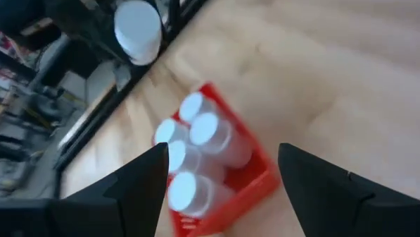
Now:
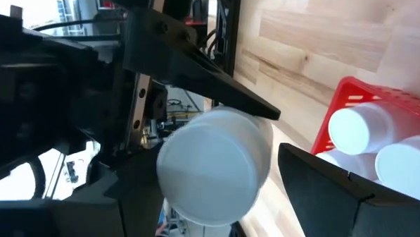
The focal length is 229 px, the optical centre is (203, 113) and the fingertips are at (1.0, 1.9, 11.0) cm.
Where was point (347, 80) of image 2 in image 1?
[208, 83]
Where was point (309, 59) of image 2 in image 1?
[198, 81]
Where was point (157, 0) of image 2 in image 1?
out of view
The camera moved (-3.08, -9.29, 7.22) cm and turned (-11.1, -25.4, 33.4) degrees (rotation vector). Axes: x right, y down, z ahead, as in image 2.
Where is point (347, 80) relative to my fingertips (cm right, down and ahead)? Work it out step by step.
Match in image 1: (208, 83)
Lens distortion: small
With the camera's turn undone = (208, 83) rotated by (11.1, 25.4, -33.4) degrees = (279, 3)
Shift in y = 3 - 80 = -77 px
Pixels from centre = 3 - 113 = -110 px
Depth = (focal length * move down - pixels from centre * move ahead) / shift = (229 * (-9.29) - (-110) * 7.22) / (-77) = (-2127.41 - (-794.2)) / (-77) = -1333.21 / (-77) = 17.3 cm
Right of the camera = (x - centre x) * depth / focal length = (347 - 203) * 17.3 / 229 = 10.9 cm
Down from the camera = (y - centre y) * depth / focal length = (80 - 113) * 17.3 / 229 = -2.5 cm
Offset = (right, down, depth) - fingertips = (10.9, -2.5, 17.3) - (1.0, 1.9, 11.0) = (9.9, -4.4, 6.3) cm
Between the fingers? no
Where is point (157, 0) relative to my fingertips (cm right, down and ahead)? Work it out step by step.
Match in image 1: out of view, so can't triangulate
Estimated depth: about 11.8 cm
Right of the camera = (x - centre x) * depth / focal length = (157 - 203) * 11.8 / 229 = -2.4 cm
Down from the camera = (y - centre y) * depth / focal length = (0 - 113) * 11.8 / 229 = -5.8 cm
Offset = (right, down, depth) - fingertips = (-2.4, -5.8, 11.8) - (1.0, 1.9, 11.0) = (-3.4, -7.7, 0.8) cm
Between the fingers? no
